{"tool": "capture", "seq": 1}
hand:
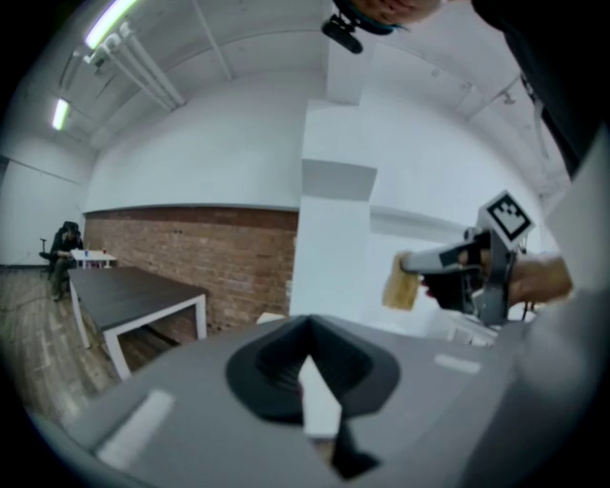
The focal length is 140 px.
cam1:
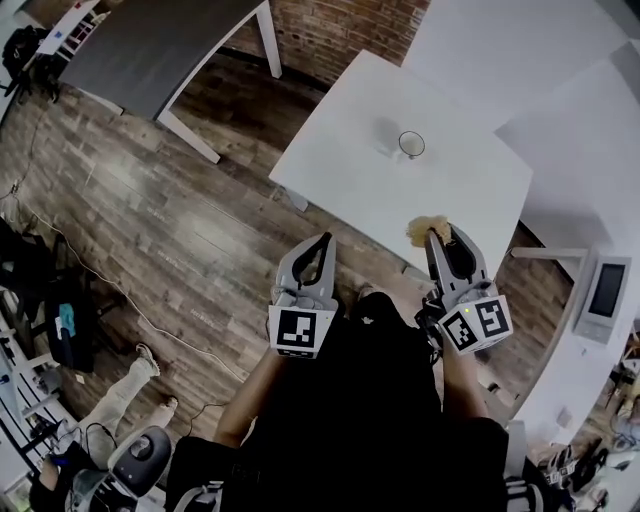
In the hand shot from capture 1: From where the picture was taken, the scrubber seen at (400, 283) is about 17.8 cm away.
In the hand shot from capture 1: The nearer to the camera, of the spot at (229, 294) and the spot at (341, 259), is the spot at (341, 259).
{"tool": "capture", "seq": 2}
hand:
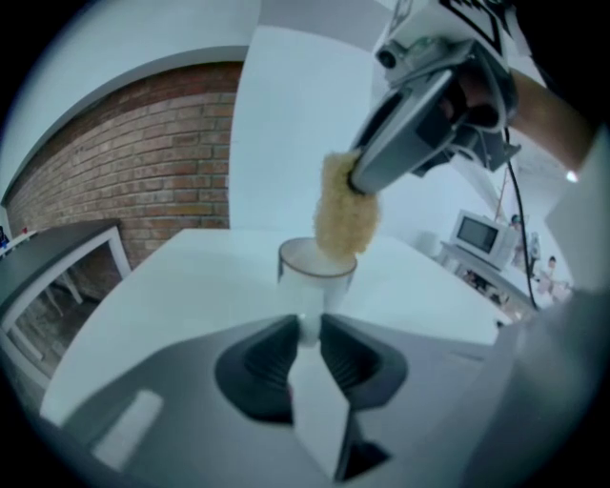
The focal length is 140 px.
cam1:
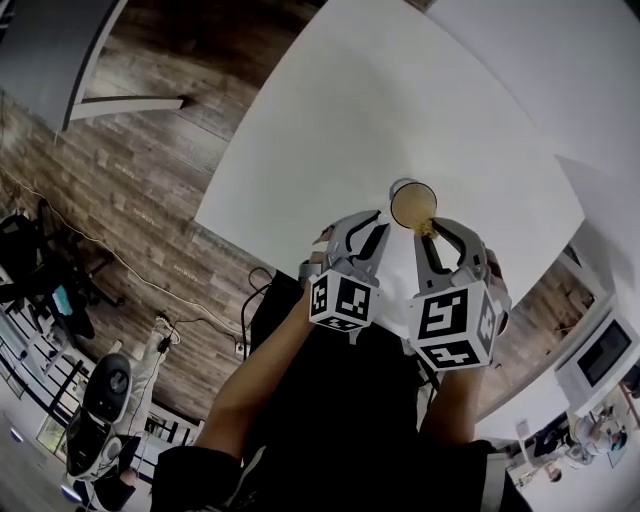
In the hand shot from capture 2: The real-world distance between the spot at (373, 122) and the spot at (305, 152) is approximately 32.0 cm.
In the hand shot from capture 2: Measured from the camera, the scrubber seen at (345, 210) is 10.6 cm away.
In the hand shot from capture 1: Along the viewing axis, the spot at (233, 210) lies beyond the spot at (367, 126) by 33.1 cm.
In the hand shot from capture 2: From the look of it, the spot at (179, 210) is 49.2 cm from the camera.
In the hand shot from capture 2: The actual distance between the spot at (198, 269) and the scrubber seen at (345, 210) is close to 25.0 cm.
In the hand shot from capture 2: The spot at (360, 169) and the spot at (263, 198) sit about 36.3 cm from each other.
